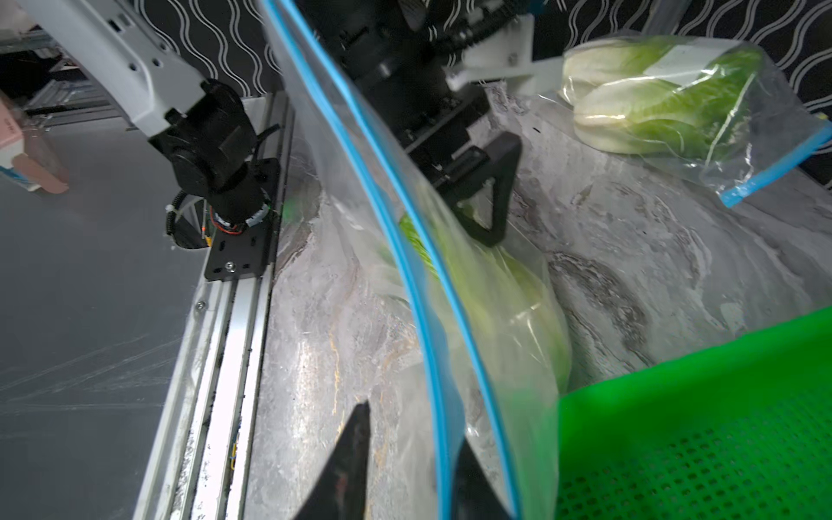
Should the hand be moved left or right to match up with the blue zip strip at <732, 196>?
Right
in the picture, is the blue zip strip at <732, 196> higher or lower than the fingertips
Higher
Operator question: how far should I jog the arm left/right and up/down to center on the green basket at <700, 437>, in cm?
Right by 24.8 cm / down by 15.0 cm
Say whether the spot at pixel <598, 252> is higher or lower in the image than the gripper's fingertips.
Higher
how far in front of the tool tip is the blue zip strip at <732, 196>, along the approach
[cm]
Approximately 23.3 cm
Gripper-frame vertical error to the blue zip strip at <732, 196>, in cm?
Up by 0.5 cm
